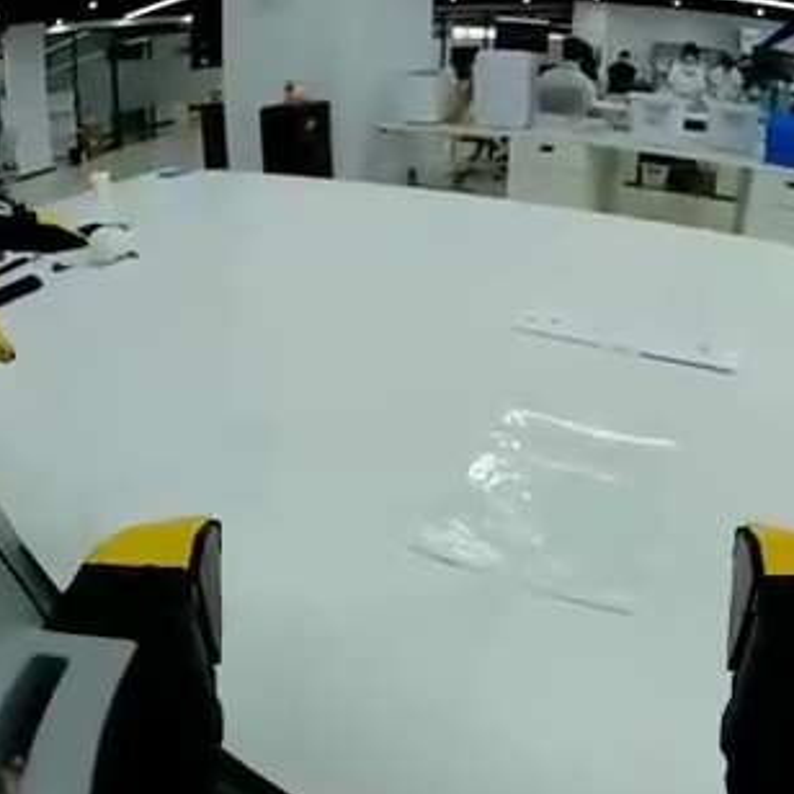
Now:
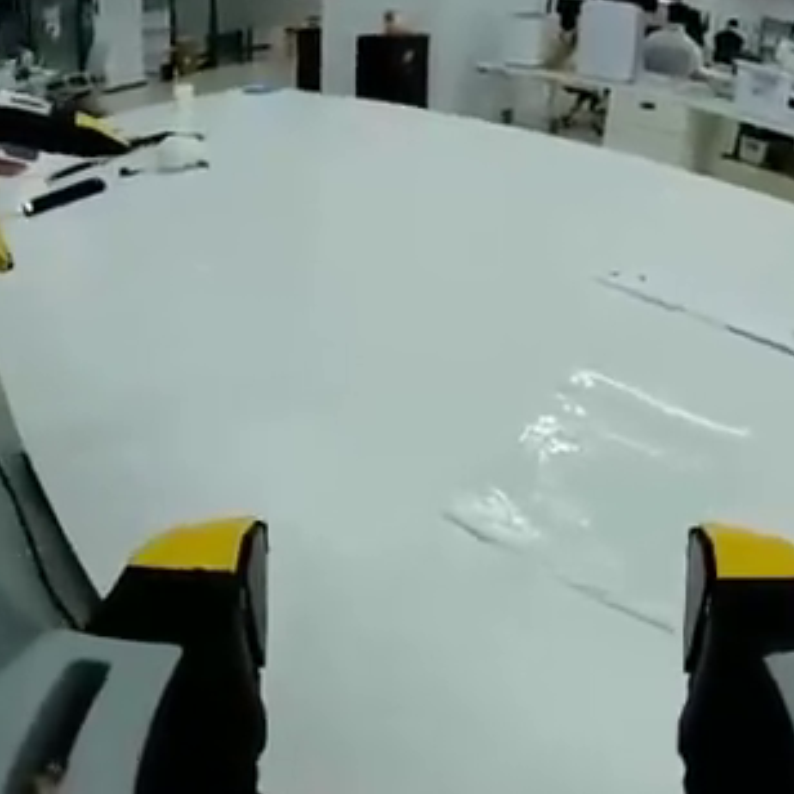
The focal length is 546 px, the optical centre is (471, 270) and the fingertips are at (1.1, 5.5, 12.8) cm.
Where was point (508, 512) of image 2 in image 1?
[466, 538]
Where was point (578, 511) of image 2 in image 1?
[530, 531]
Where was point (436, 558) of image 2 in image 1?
[406, 585]
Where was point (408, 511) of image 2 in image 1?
[373, 548]
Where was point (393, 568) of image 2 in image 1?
[375, 598]
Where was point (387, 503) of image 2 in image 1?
[359, 545]
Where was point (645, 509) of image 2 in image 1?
[592, 521]
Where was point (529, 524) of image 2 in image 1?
[488, 547]
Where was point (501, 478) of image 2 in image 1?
[455, 510]
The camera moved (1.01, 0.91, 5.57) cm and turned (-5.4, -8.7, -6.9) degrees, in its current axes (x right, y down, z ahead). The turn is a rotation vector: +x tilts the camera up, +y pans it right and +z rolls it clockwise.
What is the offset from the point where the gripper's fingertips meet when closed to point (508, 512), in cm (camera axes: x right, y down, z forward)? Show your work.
In image 1: (466, 538)
Lens distortion: too large to triangulate
Estimated depth: about 33.2 cm
Right of the camera: about 2.4 cm
Down from the camera: about 15.9 cm
Offset = (right, down, depth) - fingertips = (2.4, 15.9, 33.2) - (1.1, 5.5, 12.8) = (1.3, 10.4, 20.4) cm
If I closed now, would that point be between the fingertips? no
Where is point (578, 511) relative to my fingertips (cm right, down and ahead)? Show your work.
In image 1: (530, 531)
Lens distortion: too large to triangulate
Estimated depth: about 33.4 cm
Right of the camera: about 7.2 cm
Down from the camera: about 16.1 cm
Offset = (right, down, depth) - fingertips = (7.2, 16.1, 33.4) - (1.1, 5.5, 12.8) = (6.1, 10.6, 20.6) cm
If I closed now, would that point be between the fingertips? no
